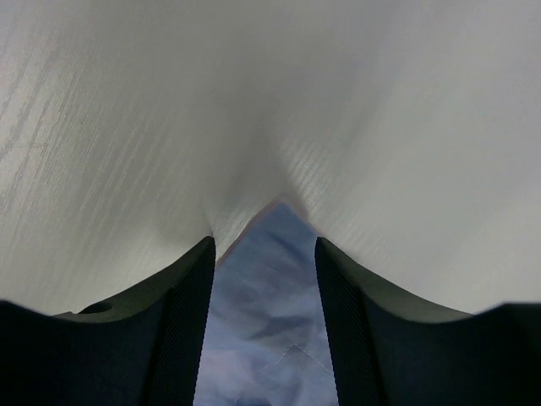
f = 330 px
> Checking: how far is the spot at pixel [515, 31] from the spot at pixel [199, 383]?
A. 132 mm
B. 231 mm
B
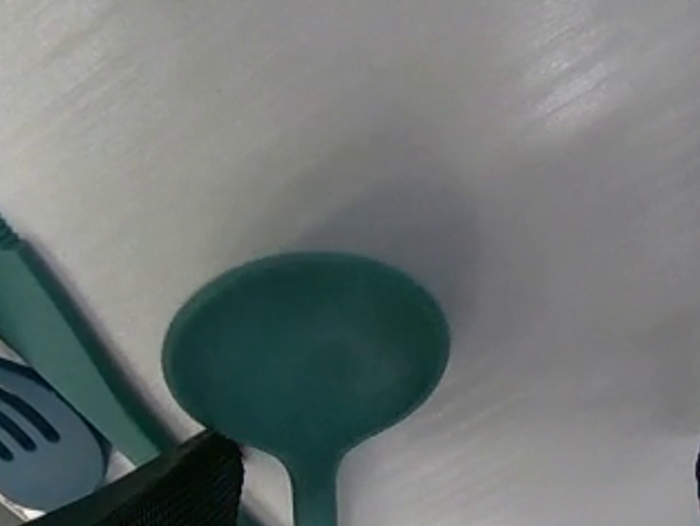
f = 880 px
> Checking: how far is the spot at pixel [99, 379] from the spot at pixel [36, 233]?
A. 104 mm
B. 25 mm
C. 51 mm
B
